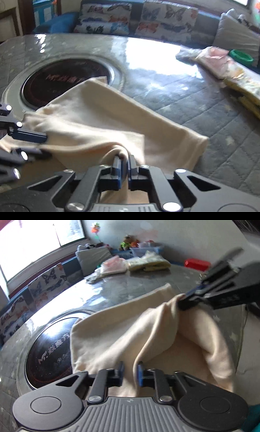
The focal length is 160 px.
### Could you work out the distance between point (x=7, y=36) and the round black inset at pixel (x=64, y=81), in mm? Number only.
3138

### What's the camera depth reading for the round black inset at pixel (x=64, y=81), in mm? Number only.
377

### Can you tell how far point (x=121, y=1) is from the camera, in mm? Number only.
1678

